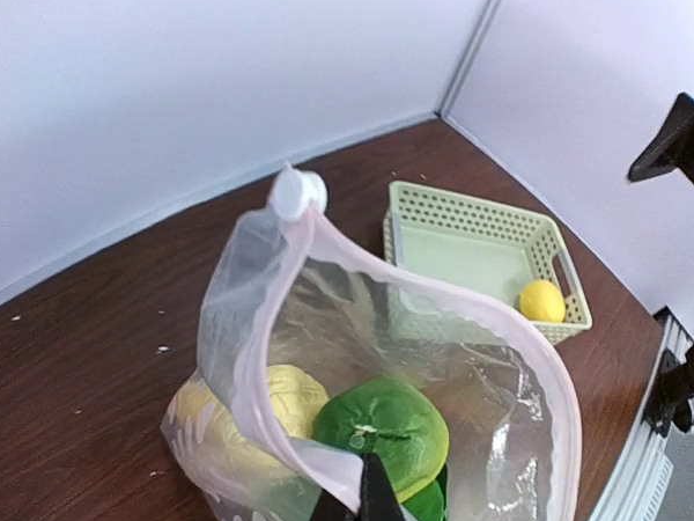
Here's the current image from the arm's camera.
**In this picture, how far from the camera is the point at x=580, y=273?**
The point at x=580, y=273 lies at roughly 64 centimeters from the camera.

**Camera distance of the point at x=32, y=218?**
Looking through the camera, the point at x=32, y=218 is about 37 centimeters away.

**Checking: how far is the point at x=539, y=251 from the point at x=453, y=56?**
The point at x=539, y=251 and the point at x=453, y=56 are 47 centimeters apart.

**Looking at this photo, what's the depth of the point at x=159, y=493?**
Seen from the camera, the point at x=159, y=493 lies at a depth of 31 centimeters.

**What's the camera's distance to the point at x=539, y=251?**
Looking through the camera, the point at x=539, y=251 is about 59 centimeters away.

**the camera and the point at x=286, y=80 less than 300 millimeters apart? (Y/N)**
N.

